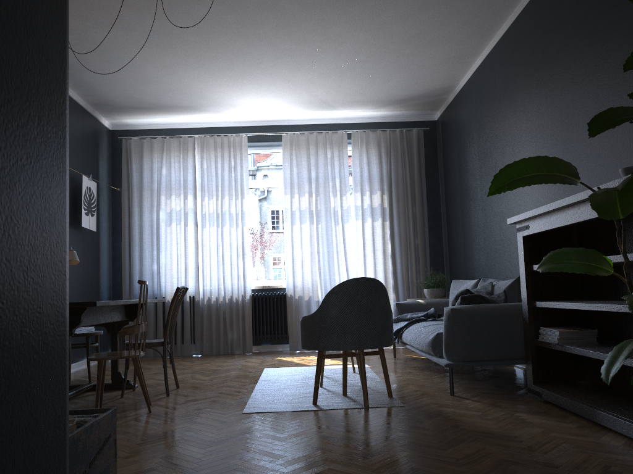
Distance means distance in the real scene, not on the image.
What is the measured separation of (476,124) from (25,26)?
501cm

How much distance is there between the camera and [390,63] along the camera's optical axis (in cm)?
554

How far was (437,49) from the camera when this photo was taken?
525 cm

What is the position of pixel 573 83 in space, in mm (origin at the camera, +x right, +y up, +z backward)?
(1721, 1085, -3664)

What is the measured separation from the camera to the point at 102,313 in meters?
3.91

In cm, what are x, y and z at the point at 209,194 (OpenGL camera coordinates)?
(-134, 64, -691)

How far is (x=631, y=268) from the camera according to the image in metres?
3.03

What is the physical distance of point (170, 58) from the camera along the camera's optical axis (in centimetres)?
521

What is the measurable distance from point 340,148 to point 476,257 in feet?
7.46

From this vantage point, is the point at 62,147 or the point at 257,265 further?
the point at 257,265

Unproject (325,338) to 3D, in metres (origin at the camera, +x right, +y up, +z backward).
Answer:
(0.06, -0.59, -3.46)

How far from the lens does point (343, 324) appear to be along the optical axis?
11.3 feet

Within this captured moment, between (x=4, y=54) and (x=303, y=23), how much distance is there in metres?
3.77

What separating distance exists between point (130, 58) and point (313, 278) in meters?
3.24

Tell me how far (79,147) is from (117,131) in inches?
43.6

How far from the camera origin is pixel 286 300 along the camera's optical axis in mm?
6881

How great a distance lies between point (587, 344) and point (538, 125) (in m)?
1.87

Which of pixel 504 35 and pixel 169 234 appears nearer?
pixel 504 35

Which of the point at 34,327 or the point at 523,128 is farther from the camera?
the point at 523,128

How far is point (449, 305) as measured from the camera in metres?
5.53

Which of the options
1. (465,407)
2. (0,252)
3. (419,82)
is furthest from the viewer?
(419,82)

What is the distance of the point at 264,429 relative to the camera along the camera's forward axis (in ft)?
9.71

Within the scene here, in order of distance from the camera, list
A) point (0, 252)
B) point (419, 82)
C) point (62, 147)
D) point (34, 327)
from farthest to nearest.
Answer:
1. point (419, 82)
2. point (62, 147)
3. point (34, 327)
4. point (0, 252)
